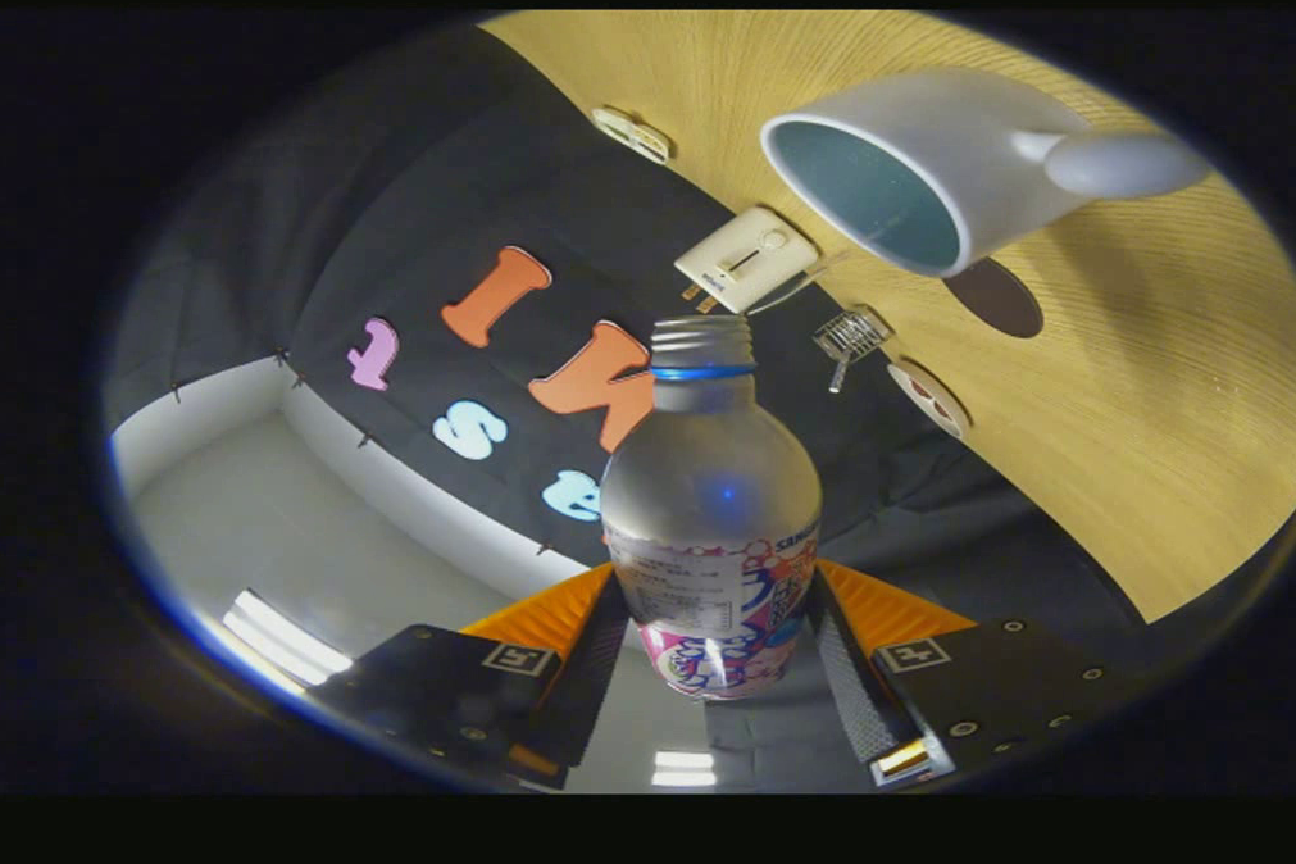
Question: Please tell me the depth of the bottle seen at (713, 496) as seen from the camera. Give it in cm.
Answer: ~9.5 centimeters

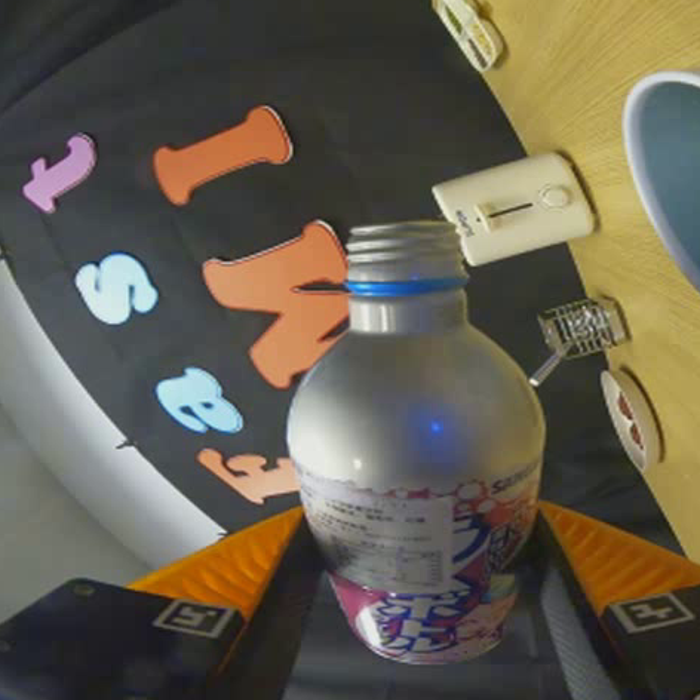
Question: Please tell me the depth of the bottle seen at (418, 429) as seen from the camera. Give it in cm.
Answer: ~9.4 centimeters

